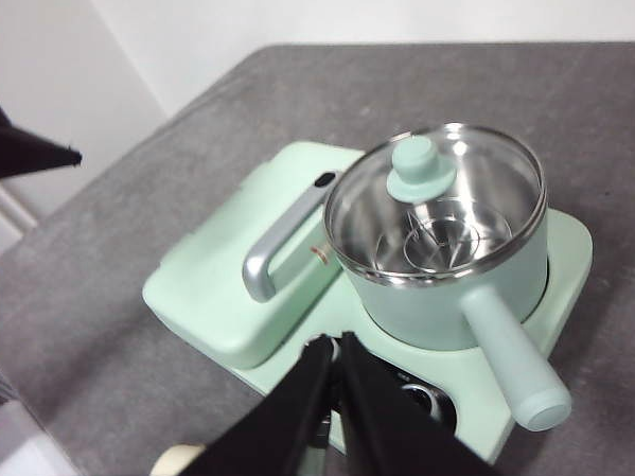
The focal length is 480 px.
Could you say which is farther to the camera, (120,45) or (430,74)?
(120,45)

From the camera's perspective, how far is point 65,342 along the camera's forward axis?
1.966 ft

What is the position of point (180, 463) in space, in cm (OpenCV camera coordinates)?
(-10.8, 17.8, 38.4)

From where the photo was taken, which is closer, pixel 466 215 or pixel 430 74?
pixel 466 215

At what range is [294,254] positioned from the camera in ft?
1.353

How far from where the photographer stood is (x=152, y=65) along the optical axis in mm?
1513

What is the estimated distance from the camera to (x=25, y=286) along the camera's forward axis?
718 millimetres

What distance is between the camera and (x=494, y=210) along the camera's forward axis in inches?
13.73

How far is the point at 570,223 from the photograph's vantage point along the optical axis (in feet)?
1.271

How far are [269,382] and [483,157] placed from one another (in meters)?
0.239

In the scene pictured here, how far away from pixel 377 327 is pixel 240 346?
0.367 ft

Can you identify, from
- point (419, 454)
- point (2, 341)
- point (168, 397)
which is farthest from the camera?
point (2, 341)

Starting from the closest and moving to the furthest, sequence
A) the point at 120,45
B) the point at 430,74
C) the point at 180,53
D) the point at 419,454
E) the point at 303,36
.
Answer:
the point at 419,454, the point at 430,74, the point at 303,36, the point at 180,53, the point at 120,45

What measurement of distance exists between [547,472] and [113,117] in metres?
1.575

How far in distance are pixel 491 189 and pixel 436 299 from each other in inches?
3.96

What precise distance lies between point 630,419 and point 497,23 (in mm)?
606

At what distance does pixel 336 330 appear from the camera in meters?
0.398

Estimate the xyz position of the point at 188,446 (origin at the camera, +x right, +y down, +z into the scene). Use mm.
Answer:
(-108, 176, 409)

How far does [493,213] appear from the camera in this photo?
34.8 cm

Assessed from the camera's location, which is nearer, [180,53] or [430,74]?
[430,74]

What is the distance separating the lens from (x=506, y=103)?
618 mm

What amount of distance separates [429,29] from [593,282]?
0.563 m

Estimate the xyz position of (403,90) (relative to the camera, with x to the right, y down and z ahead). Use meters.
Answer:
(0.132, -0.227, 0.731)
